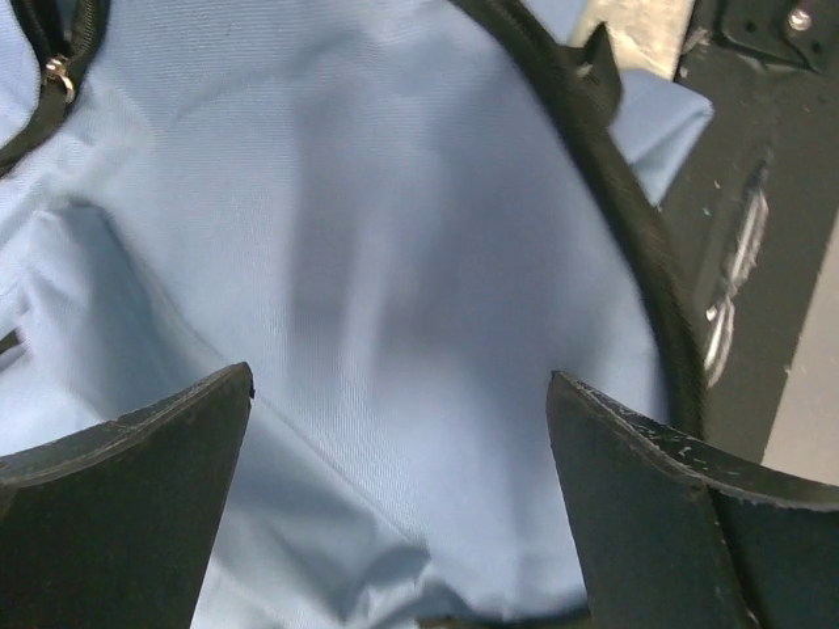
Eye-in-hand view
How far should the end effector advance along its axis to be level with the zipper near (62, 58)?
About 12.3 cm.

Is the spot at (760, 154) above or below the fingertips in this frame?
In the frame, the spot at (760, 154) is above the fingertips.

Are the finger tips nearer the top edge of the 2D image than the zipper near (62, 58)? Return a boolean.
False.

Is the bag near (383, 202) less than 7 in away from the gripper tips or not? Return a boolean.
True

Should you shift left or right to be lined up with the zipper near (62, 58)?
Left, no doubt.

